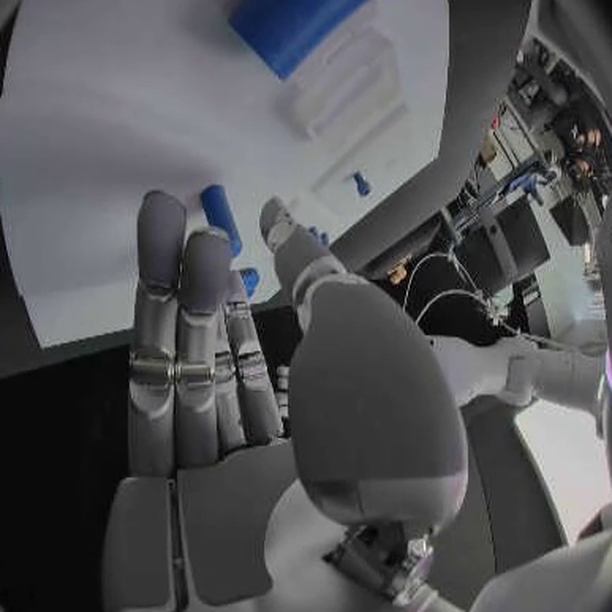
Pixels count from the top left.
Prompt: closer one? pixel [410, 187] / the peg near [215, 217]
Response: the peg near [215, 217]

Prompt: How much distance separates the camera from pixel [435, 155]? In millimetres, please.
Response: 259 mm

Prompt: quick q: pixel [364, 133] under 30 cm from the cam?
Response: yes

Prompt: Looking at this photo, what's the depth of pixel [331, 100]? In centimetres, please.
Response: 11.9 cm

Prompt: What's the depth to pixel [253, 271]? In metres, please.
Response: 0.277 m

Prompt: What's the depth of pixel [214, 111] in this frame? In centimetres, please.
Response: 8.7 cm

